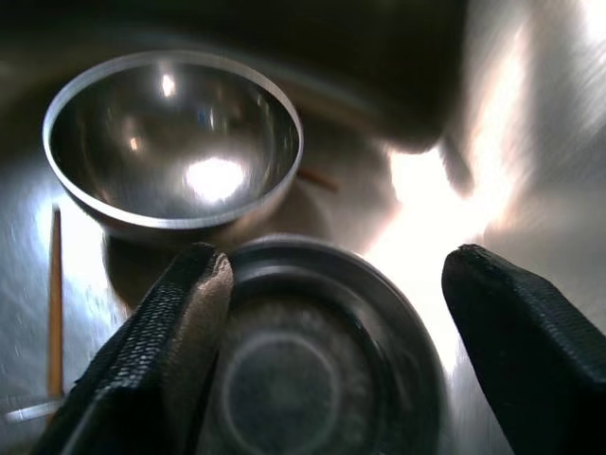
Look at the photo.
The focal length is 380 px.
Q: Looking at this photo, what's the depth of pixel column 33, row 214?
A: about 23.8 centimetres
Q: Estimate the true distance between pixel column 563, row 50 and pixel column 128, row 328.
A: about 23.7 centimetres
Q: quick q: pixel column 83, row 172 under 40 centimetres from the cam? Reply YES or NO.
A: YES
